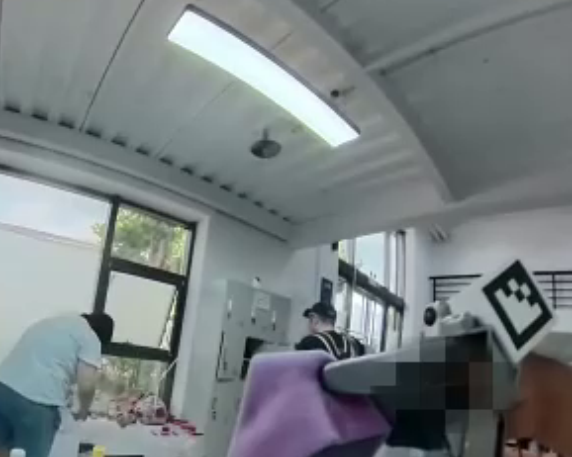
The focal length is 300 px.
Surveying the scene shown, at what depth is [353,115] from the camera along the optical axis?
240.4 centimetres

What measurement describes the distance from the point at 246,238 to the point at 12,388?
2.924 meters

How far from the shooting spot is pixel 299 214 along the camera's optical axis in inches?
153.78

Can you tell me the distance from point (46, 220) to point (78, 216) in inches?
12.57

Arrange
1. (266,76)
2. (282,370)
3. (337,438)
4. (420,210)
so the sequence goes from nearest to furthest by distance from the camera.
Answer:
(337,438)
(282,370)
(266,76)
(420,210)

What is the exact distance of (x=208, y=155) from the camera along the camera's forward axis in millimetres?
2834

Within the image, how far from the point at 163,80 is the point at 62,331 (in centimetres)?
179.8

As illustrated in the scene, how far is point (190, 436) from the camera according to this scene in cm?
193.8

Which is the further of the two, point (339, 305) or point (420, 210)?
point (339, 305)

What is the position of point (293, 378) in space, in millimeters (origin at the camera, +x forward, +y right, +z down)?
(236, 13, 121)

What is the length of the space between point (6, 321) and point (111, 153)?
1.804 m

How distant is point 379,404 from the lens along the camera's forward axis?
236mm

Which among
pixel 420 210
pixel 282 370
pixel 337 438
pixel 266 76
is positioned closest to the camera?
pixel 337 438

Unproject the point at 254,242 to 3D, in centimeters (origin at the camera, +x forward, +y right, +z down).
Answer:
(366.6, -36.2, 15.6)

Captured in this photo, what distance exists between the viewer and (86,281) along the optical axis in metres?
2.331

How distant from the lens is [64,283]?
7.112ft

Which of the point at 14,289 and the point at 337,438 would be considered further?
the point at 14,289

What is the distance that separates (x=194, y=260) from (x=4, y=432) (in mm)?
2507

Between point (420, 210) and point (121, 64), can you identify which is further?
point (420, 210)

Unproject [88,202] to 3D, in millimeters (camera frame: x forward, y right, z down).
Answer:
(2601, -1868, -378)

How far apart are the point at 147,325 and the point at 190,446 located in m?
1.327

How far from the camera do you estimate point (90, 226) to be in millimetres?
2540

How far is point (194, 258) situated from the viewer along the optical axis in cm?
316.4
